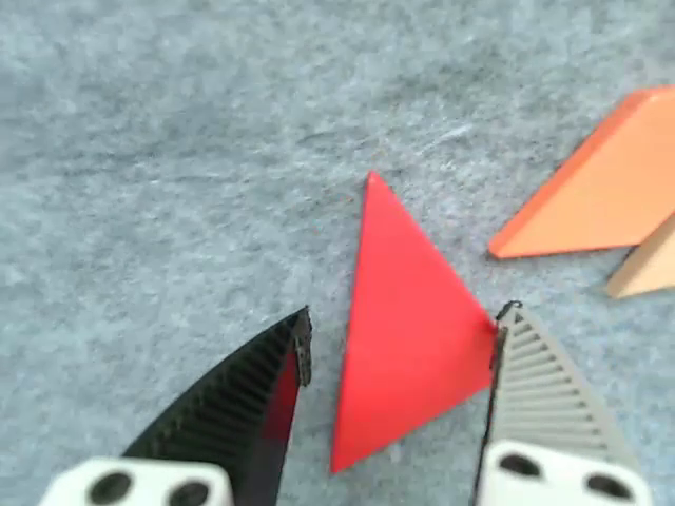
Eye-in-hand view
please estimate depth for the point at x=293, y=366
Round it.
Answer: That's 5 in.
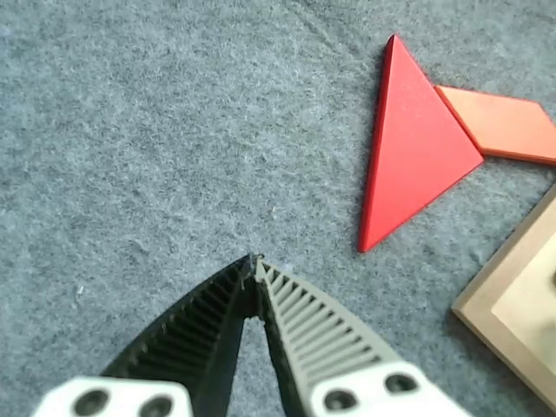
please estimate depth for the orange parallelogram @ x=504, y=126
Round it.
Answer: That's 7 in.
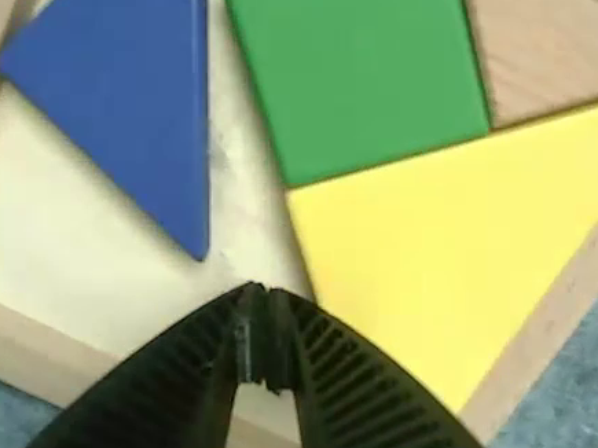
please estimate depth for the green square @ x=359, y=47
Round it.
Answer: That's 4 in.
